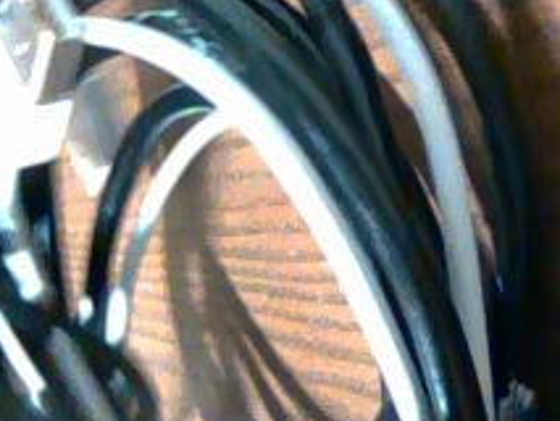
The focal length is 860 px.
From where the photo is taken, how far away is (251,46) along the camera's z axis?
0.10 m

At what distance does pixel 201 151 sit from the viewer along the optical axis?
14.8cm

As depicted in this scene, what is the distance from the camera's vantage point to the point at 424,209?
0.09 meters

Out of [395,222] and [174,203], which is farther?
[174,203]

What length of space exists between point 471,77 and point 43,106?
0.203 feet

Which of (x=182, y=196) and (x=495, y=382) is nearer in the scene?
(x=495, y=382)

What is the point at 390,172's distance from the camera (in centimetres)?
8.8

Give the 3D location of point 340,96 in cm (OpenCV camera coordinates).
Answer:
(0.7, -1.3, 9.4)

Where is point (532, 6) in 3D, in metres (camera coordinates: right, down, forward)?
(0.026, -0.021, 0.083)

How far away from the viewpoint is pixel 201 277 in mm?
161

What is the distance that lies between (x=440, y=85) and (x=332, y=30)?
0.01 m

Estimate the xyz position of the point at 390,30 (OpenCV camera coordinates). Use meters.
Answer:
(0.012, -0.020, 0.093)

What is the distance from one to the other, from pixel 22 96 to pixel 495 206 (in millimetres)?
67

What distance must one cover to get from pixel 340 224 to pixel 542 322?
0.03 meters

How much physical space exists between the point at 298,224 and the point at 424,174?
0.116 feet

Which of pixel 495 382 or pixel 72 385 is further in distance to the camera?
pixel 72 385

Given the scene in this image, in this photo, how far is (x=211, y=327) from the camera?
16.2 centimetres

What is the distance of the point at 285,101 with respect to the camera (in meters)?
0.09

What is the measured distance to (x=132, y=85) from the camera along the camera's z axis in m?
0.17

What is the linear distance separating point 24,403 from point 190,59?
0.268ft

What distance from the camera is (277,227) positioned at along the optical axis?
0.13m
